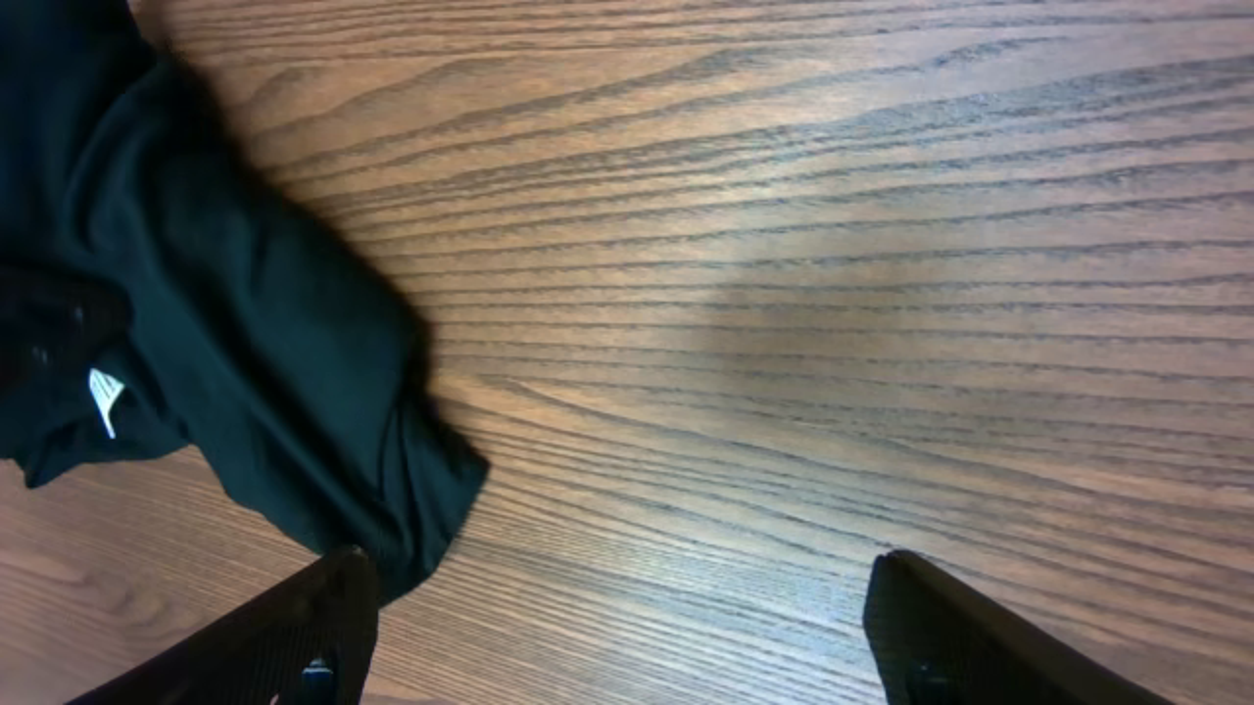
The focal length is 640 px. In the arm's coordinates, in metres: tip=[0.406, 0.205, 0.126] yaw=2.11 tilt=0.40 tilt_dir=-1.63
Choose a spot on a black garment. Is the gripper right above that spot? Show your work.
Black garment: pixel (267, 361)
Spot straight below the gripper: (750, 377)
Error right in the image ≈ -0.191 m
Error up in the image ≈ -0.006 m (as if seen from straight overhead; perspective puts the point's pixel above the landing spot)
Image right, in the arm's axes = (cos(yaw), sin(yaw)) = (cos(2.11), sin(2.11)) = (-0.513, 0.858)
Image up, in the arm's axes = (-sin(yaw), cos(yaw)) = (-0.858, -0.513)
Move = error right * image right + error up * image up = -0.191 * (-0.513, 0.858) + (-0.006) * (-0.858, -0.513) = (0.103, -0.161) m
Target = tip + move = (0.406, 0.205) + (0.103, -0.161) = (0.509, 0.044) m
Distance to move = sqrt(0.103^2 + (-0.161)^2) = 0.191 m
Lined up (within 0.02 m)? 0.191 >= 0.02, so no
